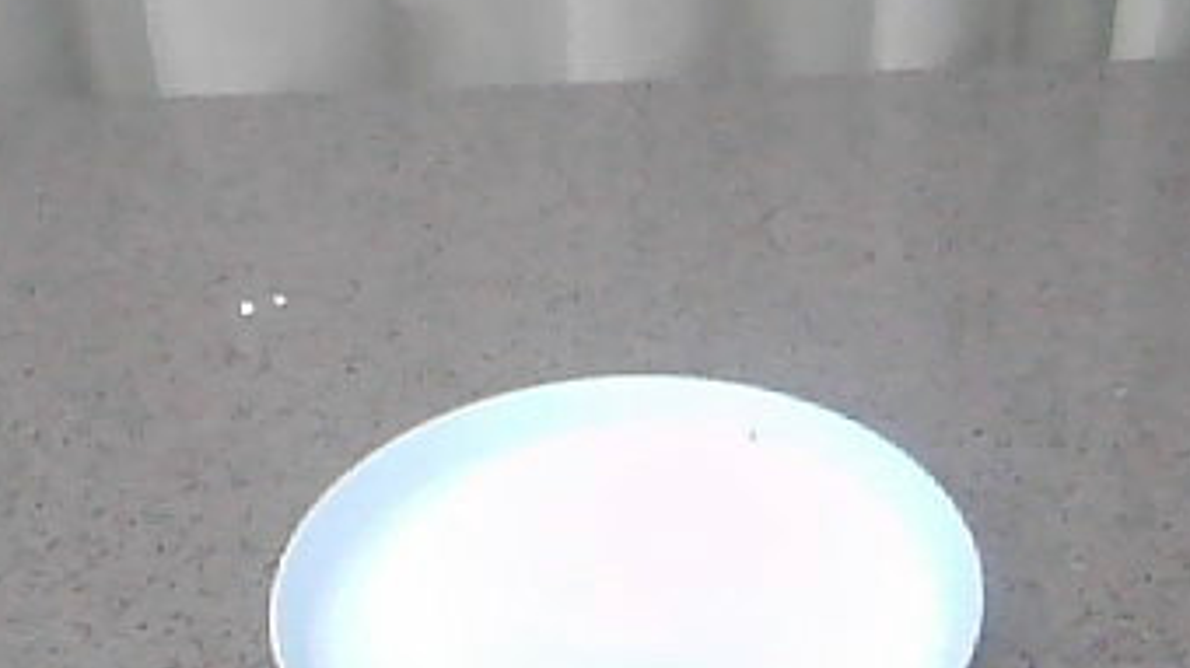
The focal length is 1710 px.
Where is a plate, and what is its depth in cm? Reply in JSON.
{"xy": [561, 568], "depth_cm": 48.7}
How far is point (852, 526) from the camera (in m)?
0.487
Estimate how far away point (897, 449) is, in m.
0.526
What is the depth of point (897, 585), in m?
0.466
